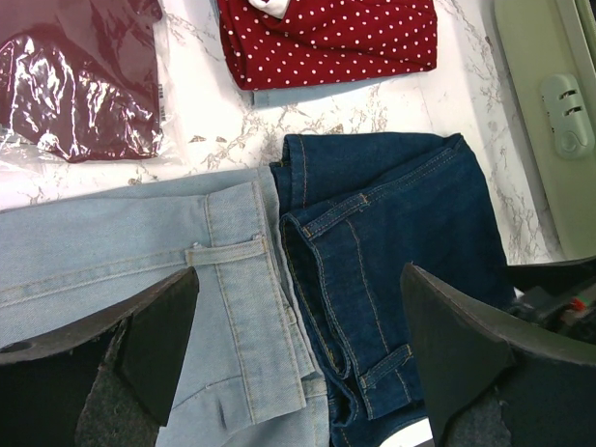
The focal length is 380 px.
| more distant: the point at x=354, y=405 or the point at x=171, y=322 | point at x=354, y=405 |
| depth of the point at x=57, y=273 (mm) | 257 |
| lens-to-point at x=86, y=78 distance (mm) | 276 |
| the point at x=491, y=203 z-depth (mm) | 363 |
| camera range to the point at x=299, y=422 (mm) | 290 |
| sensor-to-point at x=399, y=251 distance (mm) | 319 |
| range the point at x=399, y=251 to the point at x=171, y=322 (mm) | 236 |
